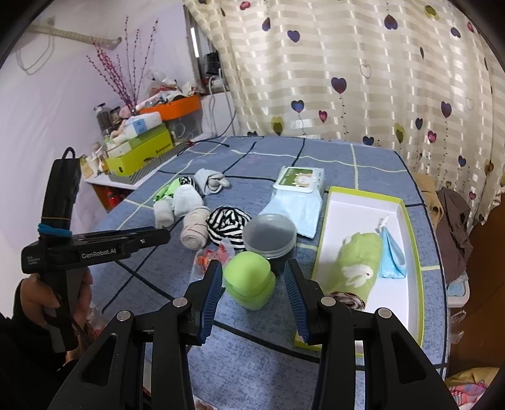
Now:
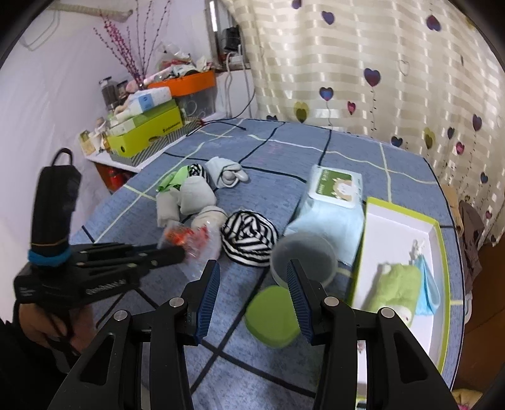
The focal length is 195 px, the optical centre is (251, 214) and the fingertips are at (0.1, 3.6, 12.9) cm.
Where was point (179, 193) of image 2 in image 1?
[173, 200]
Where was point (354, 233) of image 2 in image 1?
[313, 212]
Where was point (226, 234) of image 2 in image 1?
[210, 224]
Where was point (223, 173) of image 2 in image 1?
[209, 181]
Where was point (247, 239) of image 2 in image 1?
[228, 227]
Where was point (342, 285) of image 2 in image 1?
[310, 257]
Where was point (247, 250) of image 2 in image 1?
[228, 235]
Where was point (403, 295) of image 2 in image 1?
[363, 256]
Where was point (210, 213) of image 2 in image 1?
[197, 210]
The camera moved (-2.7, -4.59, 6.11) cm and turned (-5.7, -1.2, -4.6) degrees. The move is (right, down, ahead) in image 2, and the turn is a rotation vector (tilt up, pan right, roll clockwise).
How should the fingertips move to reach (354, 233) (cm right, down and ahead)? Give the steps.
In image 1: (313, 212)
Lens distortion: too large to triangulate
Depth by eye ~ 20.8 cm
Right of the camera ~ 12.3 cm
Down from the camera ~ 2.3 cm
From the fingertips = (right, down, depth) - fingertips = (12.3, 2.3, 20.8) - (0.1, 3.6, 12.9) = (12.2, -1.3, 7.9) cm
Between the fingers? no
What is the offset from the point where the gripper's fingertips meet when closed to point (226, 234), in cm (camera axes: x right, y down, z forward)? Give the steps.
In image 1: (210, 224)
Lens distortion: small
Corrected for the turn = (210, 224) rotated by (5.7, 1.2, 4.6) degrees = (214, 201)
Disparity in y = 201 - 234 = -33 px
Pixels from centre = 201 - 214 = -13 px
Depth = (focal length * move down - pixels from centre * move ahead) / disparity = (195 * (-4.59) - (-13) * 6.11) / (-33) = (-895.05 - (-79.43)) / (-33) = -815.62 / (-33) = 24.7 cm
Right of the camera = (x - centre x) * depth / focal length = (226 - 251) * 24.7 / 195 = -3.2 cm
Down from the camera = (y - centre y) * depth / focal length = (234 - 214) * 24.7 / 195 = 2.5 cm
From the fingertips = (right, down, depth) - fingertips = (-3.2, 2.5, 24.7) - (0.1, 3.6, 12.9) = (-3.3, -1.1, 11.8) cm
Between the fingers? no
